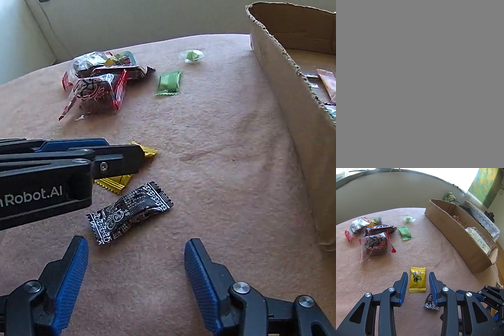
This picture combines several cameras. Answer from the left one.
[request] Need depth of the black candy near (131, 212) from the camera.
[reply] 14 centimetres
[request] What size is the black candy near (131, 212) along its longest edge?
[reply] 5 centimetres
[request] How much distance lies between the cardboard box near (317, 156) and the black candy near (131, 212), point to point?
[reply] 11 centimetres
